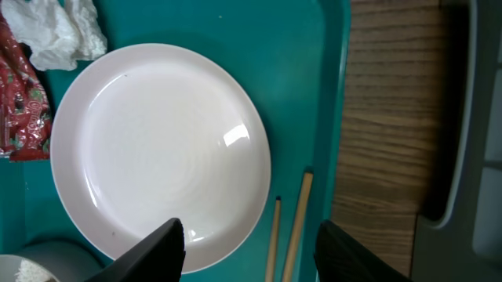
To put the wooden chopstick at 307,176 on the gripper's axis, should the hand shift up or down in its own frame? Down.
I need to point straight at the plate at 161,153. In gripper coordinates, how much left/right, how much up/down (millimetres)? Left 75 mm / down 28 mm.
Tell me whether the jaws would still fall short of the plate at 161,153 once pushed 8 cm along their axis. Yes.
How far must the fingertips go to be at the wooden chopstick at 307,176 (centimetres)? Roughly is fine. 11 cm.
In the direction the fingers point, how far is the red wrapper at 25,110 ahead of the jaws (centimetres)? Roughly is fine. 13 cm.
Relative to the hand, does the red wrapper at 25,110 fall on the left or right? Left.
